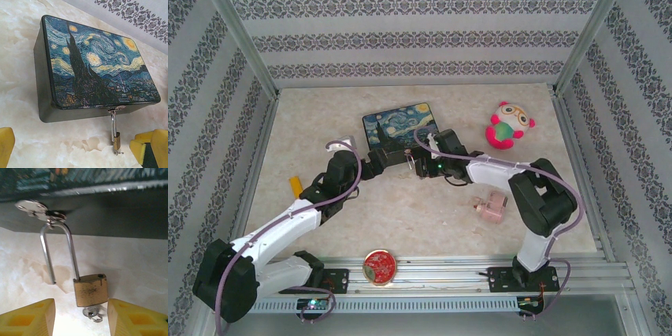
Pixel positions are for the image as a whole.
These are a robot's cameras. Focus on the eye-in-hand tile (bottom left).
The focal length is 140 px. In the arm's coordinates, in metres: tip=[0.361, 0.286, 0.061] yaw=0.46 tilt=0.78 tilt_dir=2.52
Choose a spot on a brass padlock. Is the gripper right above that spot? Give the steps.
Brass padlock: at (90, 290)
Where the gripper would land: (95, 300)
Error right in the image ≈ -0.003 m
Error up in the image ≈ 0.009 m
Image right, in the arm's axes = (cos(yaw), sin(yaw)) = (cos(0.46), sin(0.46)) = (0.896, 0.444)
Image up, in the arm's axes = (-sin(yaw), cos(yaw)) = (-0.444, 0.896)
Move = error right × image right + error up × image up = -0.003 × (0.896, 0.444) + 0.009 × (-0.444, 0.896) = (-0.007, 0.007) m
New position = tip + move = (0.361, 0.286) + (-0.007, 0.007) = (0.354, 0.293) m
Distance to move = √((-0.007)² + 0.007²) = 0.010 m
Lined up (within 0.02 m)? 0.010 < 0.02, so yes
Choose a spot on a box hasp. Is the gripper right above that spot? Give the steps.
Box hasp: at (35, 208)
Where the gripper would land: (95, 300)
Error right in the image ≈ -0.019 m
Error up in the image ≈ 0.062 m
Image right, in the arm's axes = (cos(yaw), sin(yaw)) = (cos(0.46), sin(0.46)) = (0.896, 0.444)
Image up, in the arm's axes = (-sin(yaw), cos(yaw)) = (-0.444, 0.896)
Move = error right × image right + error up × image up = -0.019 × (0.896, 0.444) + 0.062 × (-0.444, 0.896) = (-0.045, 0.047) m
New position = tip + move = (0.361, 0.286) + (-0.045, 0.047) = (0.316, 0.333) m
Distance to move = √((-0.045)² + 0.047²) = 0.065 m
Lined up (within 0.02 m)? 0.065 ≥ 0.02, so no
